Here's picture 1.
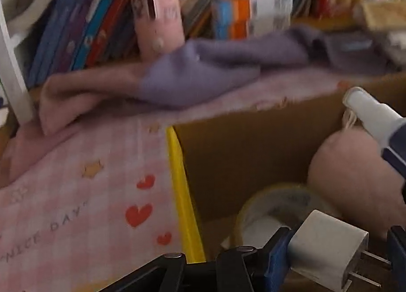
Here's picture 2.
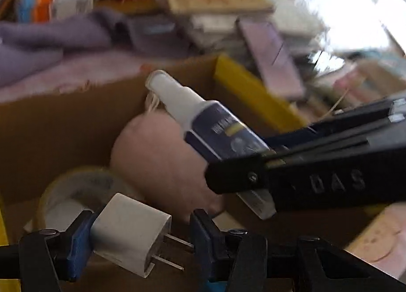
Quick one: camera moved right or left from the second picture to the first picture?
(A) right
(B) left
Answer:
(B)
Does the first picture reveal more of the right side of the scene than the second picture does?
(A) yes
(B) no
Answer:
(B)
